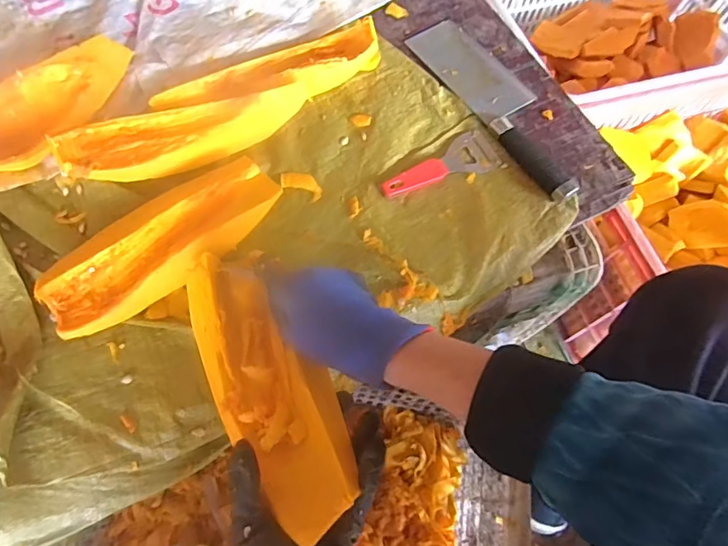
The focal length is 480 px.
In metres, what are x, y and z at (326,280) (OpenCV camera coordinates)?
(-0.042, 0.008, 0.525)

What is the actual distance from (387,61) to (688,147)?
53.5cm

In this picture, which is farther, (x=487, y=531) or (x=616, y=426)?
(x=487, y=531)

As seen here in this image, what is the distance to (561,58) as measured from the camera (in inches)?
40.44

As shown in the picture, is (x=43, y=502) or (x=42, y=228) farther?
(x=42, y=228)

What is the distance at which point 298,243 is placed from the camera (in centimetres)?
54.2

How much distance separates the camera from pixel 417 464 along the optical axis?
2.437 ft

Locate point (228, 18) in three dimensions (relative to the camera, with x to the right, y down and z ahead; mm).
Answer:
(-187, -350, 653)

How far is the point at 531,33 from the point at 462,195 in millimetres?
701

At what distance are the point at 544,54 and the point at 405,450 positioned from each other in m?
0.84

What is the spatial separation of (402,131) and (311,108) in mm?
122

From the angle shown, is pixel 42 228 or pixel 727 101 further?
pixel 727 101

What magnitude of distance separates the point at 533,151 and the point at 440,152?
0.385ft

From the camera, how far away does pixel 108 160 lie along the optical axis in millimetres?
523

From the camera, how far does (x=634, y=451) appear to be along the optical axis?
0.30 metres

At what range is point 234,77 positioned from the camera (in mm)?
589

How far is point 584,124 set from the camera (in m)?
0.67

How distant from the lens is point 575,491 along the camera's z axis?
1.060 ft

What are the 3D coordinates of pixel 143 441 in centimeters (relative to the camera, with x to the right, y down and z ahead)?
(-21.7, 16.5, 45.7)

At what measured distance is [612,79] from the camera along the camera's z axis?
95.5cm

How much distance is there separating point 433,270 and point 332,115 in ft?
0.79

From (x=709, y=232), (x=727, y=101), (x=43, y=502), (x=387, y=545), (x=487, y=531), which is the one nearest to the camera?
(x=43, y=502)

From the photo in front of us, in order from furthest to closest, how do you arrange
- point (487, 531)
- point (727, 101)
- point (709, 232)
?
1. point (727, 101)
2. point (709, 232)
3. point (487, 531)
